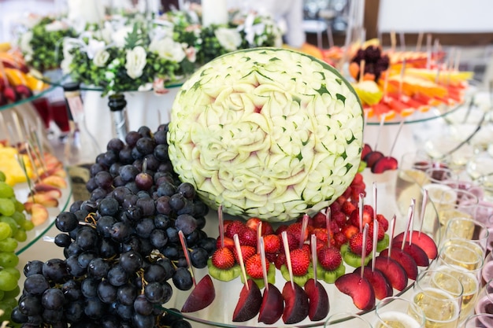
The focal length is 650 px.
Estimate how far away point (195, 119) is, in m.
0.867
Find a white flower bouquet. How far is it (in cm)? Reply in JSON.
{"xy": [157, 49], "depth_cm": 130.3}
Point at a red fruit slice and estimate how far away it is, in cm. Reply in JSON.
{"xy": [248, 302], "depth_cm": 79.2}
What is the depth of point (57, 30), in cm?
157.0
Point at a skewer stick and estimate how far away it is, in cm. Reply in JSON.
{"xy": [287, 257], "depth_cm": 79.7}
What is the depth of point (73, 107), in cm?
113.3
